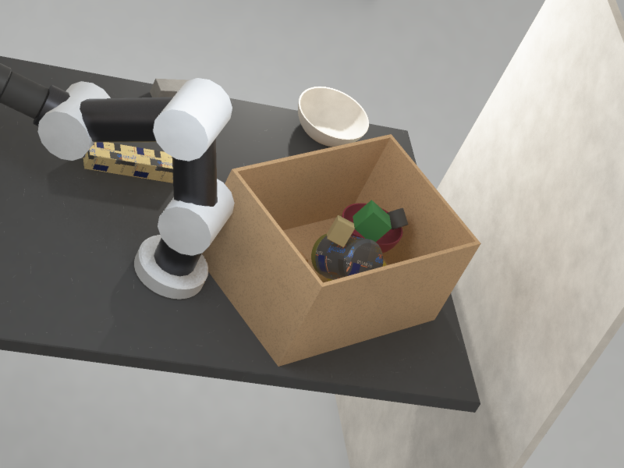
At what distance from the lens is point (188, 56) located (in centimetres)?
582.1

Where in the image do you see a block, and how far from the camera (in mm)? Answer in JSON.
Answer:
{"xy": [340, 231], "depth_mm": 3985}

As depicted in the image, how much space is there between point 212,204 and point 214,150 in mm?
108

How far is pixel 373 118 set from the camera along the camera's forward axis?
5933 mm

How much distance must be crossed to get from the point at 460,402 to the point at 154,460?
95.3 centimetres

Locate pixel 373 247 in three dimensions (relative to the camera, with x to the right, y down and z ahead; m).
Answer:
(0.114, 0.025, 4.016)

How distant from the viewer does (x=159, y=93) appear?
432.5 centimetres

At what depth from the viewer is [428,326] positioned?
418.3cm

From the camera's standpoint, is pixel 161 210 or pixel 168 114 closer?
pixel 168 114

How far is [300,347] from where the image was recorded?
394.5 cm

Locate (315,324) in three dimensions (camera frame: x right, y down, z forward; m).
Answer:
(0.006, 0.164, 3.908)

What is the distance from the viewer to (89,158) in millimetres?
4113

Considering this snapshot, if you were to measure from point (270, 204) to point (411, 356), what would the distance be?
396 mm

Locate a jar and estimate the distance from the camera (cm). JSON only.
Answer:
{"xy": [345, 257], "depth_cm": 399.1}

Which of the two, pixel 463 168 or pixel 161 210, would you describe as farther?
pixel 463 168

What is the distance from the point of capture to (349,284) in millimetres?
3865

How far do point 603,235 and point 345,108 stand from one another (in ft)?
2.371

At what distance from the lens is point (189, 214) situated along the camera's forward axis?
151.39 inches

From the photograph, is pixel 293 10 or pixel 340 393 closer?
pixel 340 393
